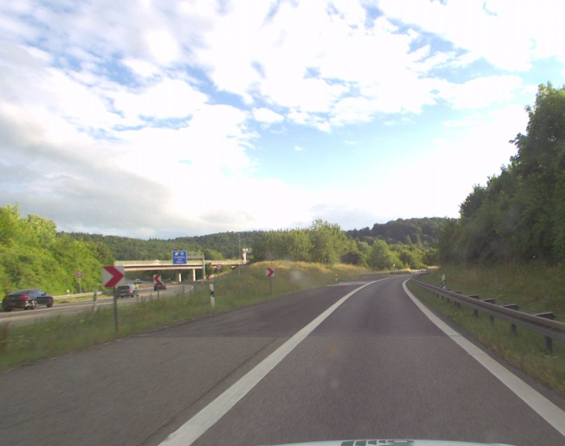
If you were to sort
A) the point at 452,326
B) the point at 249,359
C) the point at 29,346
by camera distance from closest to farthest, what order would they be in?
1. the point at 249,359
2. the point at 29,346
3. the point at 452,326

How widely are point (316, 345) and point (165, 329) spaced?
16.9 feet

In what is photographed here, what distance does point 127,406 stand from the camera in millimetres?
5528

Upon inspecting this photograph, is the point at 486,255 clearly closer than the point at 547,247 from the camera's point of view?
No

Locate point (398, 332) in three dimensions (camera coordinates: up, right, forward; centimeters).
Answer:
(-256, 277, 1022)

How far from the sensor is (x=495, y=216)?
2383 centimetres

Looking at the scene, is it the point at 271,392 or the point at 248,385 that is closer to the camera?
the point at 271,392

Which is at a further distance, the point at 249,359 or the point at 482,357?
the point at 249,359

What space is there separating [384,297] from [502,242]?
38.6 ft

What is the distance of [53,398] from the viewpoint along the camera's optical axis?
6078mm

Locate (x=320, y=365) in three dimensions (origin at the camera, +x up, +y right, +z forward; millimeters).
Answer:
(-2267, 652, 7107)

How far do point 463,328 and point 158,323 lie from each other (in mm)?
8571

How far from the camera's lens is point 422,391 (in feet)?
17.3

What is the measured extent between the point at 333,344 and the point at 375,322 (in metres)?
3.89

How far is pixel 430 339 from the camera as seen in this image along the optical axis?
30.1 ft

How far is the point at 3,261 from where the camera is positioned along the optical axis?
5745 centimetres

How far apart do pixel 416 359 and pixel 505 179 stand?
34926mm

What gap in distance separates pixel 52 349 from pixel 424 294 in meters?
19.5

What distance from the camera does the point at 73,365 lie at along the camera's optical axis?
27.3 ft

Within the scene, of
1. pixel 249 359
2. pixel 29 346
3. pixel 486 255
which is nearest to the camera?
pixel 249 359

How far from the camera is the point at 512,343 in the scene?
7.80 meters

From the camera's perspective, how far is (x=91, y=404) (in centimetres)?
571

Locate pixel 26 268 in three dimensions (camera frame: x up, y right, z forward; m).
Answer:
(-5.33, -27.11, 56.08)
